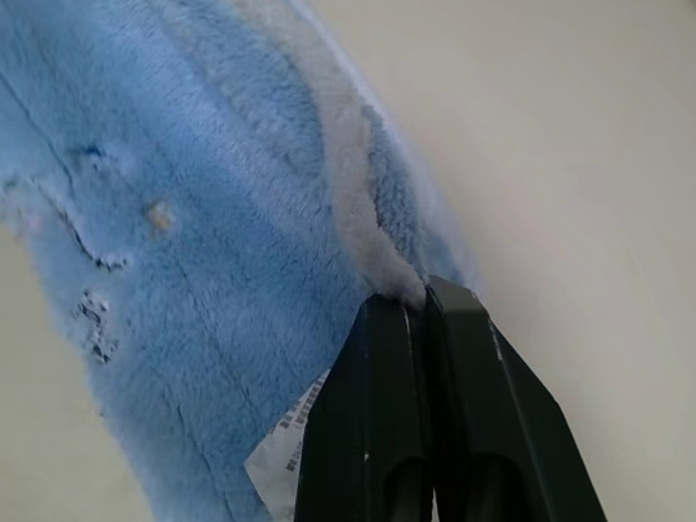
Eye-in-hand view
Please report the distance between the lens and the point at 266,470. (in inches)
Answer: around 3.5in
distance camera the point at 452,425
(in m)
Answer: around 0.064m
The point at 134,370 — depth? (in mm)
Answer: around 95mm
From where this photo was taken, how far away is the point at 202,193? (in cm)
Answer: around 10.6cm
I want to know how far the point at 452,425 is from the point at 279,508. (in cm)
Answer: around 4.0cm
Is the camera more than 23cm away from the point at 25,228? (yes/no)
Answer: no
